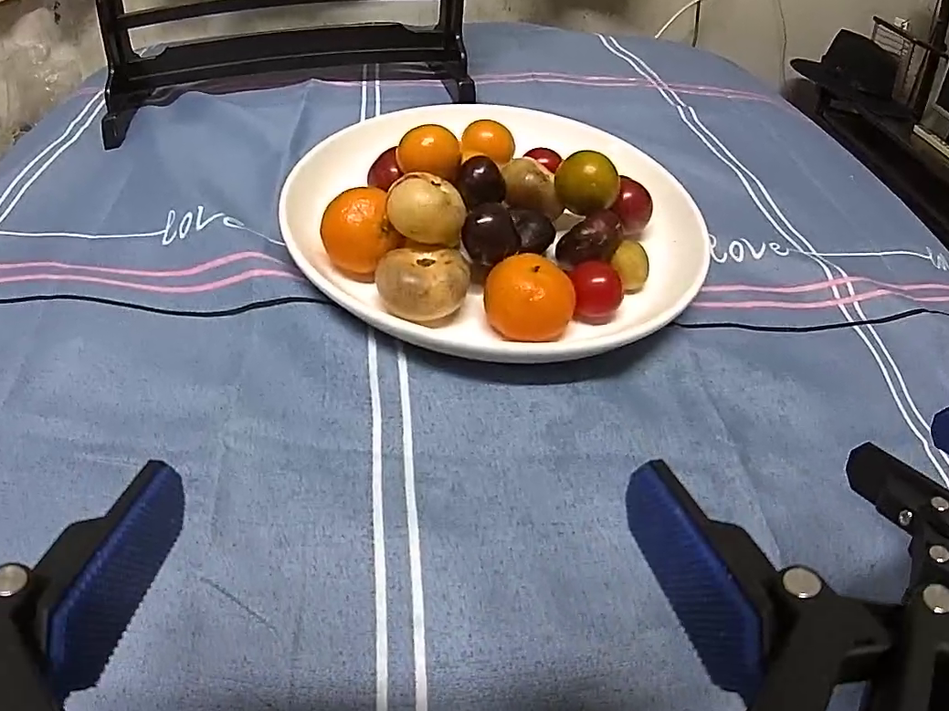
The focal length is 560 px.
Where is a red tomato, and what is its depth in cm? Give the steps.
Location: (597, 284)
Edge pixels: (594, 261), (601, 319)
Span in pixels = √((601 − 594)² + (319 − 261)²) = 58 px
Physical span ≈ 2.9 cm
Depth = focal length × physical span / span in pixels = 560 × 2.9 / 58 = 28.0 cm
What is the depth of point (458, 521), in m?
0.207
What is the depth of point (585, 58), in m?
0.581
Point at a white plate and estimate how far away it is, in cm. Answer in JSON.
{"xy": [334, 164], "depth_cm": 36.6}
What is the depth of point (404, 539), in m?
0.201
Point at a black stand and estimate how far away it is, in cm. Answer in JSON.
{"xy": [405, 49], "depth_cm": 52.2}
